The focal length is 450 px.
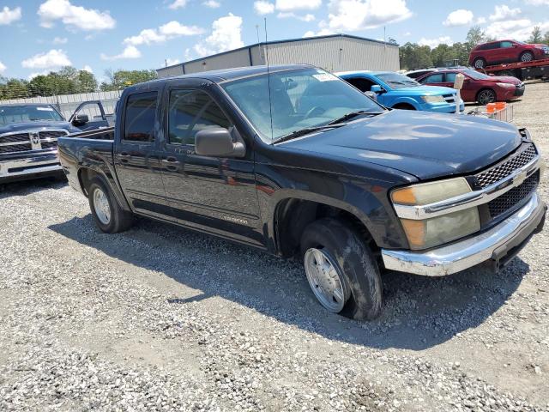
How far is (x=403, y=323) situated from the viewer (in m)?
3.27

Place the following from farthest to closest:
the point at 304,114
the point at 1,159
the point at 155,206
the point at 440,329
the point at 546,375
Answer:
the point at 1,159 → the point at 155,206 → the point at 304,114 → the point at 440,329 → the point at 546,375

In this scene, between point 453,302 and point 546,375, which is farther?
point 453,302

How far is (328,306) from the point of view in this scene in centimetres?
351

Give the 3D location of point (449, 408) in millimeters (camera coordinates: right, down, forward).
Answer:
(958, 1104, 2439)

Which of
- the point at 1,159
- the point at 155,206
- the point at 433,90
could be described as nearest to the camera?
the point at 155,206

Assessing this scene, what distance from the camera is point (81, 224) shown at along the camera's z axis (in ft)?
22.6

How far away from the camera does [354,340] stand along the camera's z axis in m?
3.13

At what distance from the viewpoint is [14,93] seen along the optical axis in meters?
38.3

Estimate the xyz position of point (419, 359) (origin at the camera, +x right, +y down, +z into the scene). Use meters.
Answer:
(0.93, 0.98, 2.86)

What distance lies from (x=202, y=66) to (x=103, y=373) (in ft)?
147

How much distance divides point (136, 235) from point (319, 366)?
149 inches

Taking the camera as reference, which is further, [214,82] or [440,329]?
[214,82]

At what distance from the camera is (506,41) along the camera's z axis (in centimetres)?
2548

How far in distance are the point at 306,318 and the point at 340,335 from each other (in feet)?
1.17

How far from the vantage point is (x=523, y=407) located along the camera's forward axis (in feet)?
7.82

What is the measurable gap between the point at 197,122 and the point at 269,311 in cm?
182

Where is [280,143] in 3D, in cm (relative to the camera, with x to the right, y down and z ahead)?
(4, -49, 351)

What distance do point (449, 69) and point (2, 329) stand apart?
1869cm

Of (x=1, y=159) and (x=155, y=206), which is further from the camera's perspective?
(x=1, y=159)

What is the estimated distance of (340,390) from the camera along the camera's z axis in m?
2.67

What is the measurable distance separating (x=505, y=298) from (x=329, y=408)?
5.73 ft

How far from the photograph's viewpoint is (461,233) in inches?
112
